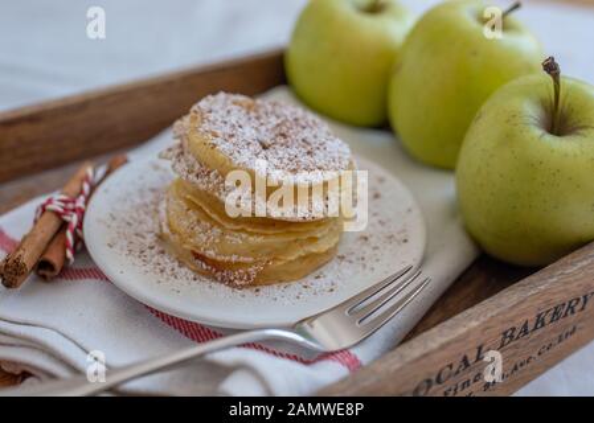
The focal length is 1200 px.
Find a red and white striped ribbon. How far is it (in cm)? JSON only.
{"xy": [72, 212], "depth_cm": 58.0}
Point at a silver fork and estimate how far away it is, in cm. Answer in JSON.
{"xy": [302, 333], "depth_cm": 50.8}
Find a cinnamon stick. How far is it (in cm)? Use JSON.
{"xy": [58, 241], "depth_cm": 56.6}
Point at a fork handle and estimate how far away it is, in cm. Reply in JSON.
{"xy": [154, 364], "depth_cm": 46.7}
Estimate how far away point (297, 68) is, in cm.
73.1
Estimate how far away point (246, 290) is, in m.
0.538
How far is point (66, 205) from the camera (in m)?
0.580
